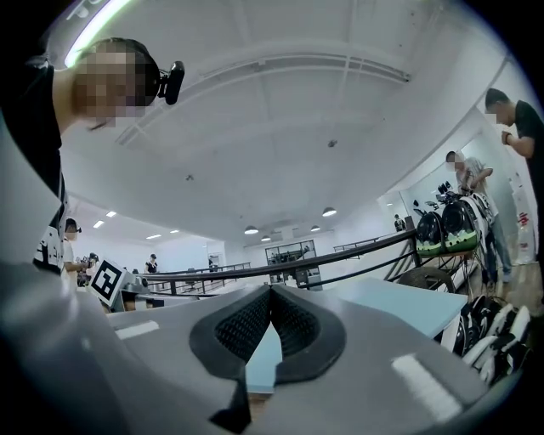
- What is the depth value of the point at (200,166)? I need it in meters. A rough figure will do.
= 2.9
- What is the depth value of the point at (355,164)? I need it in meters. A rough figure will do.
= 3.7
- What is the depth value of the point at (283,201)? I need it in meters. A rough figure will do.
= 5.6
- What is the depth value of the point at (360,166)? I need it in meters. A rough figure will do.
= 3.5
